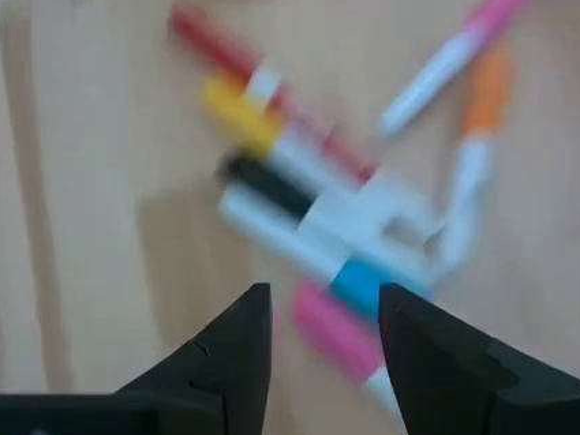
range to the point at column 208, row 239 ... 17.0 cm
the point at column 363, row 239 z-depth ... 15.9 cm
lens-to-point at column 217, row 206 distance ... 17.3 cm
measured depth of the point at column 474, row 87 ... 17.3 cm
